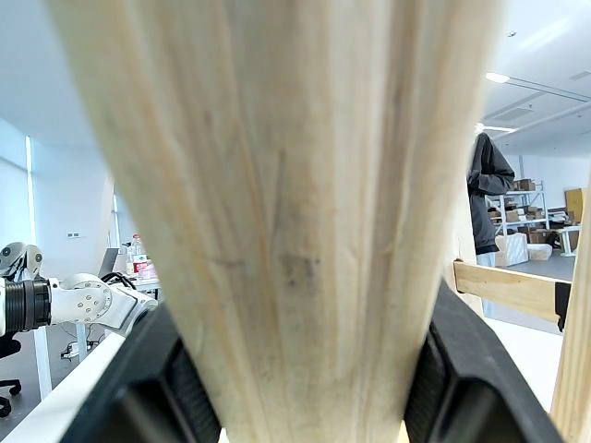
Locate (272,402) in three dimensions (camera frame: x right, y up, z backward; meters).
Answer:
(-0.007, -0.037, -0.063)

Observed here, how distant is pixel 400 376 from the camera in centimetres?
6.0

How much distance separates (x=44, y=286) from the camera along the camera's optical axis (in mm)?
347

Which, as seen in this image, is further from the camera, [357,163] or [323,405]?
[323,405]

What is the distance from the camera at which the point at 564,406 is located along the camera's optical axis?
0.508 ft

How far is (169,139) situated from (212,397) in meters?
0.054

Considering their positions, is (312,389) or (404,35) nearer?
(404,35)

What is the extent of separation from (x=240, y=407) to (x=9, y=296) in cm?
42.2

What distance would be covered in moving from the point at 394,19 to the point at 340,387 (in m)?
0.065

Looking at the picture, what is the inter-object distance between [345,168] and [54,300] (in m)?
0.450

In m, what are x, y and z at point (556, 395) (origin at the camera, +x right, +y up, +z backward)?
(0.143, -0.092, -0.157)

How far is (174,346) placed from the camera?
58 mm

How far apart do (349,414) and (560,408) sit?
0.567ft

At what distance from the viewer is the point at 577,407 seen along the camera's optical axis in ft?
0.494

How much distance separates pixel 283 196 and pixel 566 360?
0.649 ft

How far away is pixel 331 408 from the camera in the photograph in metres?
0.064

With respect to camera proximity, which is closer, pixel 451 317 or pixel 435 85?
pixel 435 85

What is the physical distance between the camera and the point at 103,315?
373mm

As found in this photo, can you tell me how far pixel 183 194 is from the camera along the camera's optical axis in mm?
44

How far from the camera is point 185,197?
0.045m

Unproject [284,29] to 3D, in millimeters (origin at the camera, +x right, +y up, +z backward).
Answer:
(-3, 26, -35)
